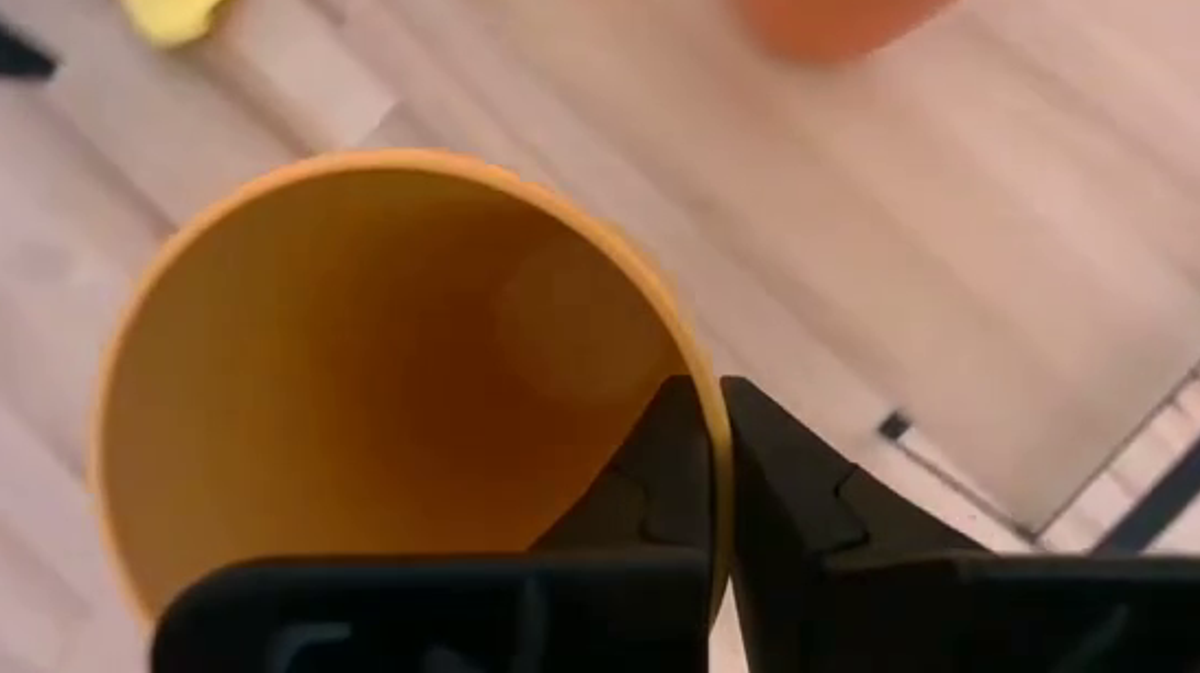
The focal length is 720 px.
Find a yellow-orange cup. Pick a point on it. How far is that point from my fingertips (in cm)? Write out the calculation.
Where the fingertips would meet: pixel (723, 404), depth ~ 10.9 cm
Yellow-orange cup: pixel (404, 340), depth ~ 15.1 cm
Forward = object depth - fingertip depth = 15.1 - 10.9 = 4.2 cm
Right of the fingertips ~ -6.3 cm
Down from the fingertips ~ -0.6 cm
Distance = sqrt(forward**2 + right**2 + down**2) = sqrt(4.2**2 + (-6.3)**2 + (-0.6)**2) = 7.6 cm
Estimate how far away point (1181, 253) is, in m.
0.226
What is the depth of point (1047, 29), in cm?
22.9
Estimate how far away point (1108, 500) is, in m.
0.373
